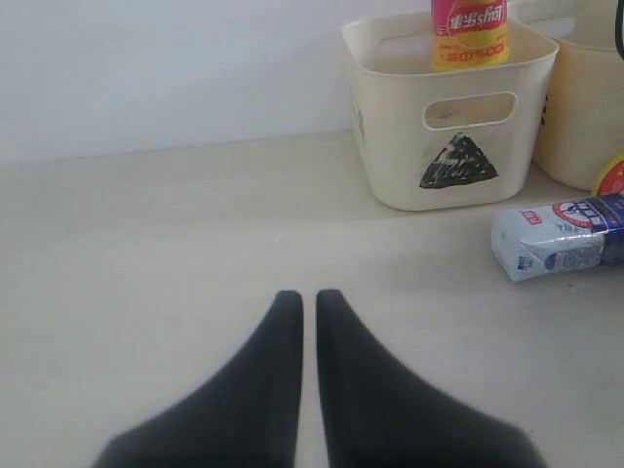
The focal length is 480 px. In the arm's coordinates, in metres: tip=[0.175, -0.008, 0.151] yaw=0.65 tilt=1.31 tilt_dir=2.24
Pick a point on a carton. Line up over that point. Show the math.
Carton: pixel (560, 234)
Spot straight below the gripper: below the image
Error right in the image ≈ 0.170 m
Error up in the image ≈ 0.200 m
Image right, in the arm's axes = (cos(yaw), sin(yaw)) = (cos(0.65), sin(0.65)) = (0.796, 0.605)
Image up, in the arm's axes = (-sin(yaw), cos(yaw)) = (-0.605, 0.796)
Move = error right · image right + error up · image up = 0.170 · (0.796, 0.605) + 0.200 · (-0.605, 0.796) = (0.014, 0.262) m
New position = tip + move = (0.175, -0.008) + (0.014, 0.262) = (0.189, 0.254) m
Distance to move = √(0.014² + 0.262²) = 0.262 m
Already lined up (within 0.02 m)? 0.262 ≥ 0.02, so no
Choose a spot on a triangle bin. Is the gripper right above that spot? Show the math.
Triangle bin: pixel (458, 128)
Spot straight below the gripper: below the image
Error right in the image ≈ 0.119 m
Error up in the image ≈ 0.307 m
Image right, in the arm's axes = (cos(yaw), sin(yaw)) = (cos(0.65), sin(0.65)) = (0.796, 0.605)
Image up, in the arm's axes = (-sin(yaw), cos(yaw)) = (-0.605, 0.796)
Move = error right · image right + error up · image up = 0.119 · (0.796, 0.605) + 0.307 · (-0.605, 0.796) = (-0.091, 0.316) m
New position = tip + move = (0.175, -0.008) + (-0.091, 0.316) = (0.084, 0.308) m
Distance to move = √((-0.091)² + 0.316²) = 0.329 m
Lined up (within 0.02 m)? 0.329 ≥ 0.02, so no
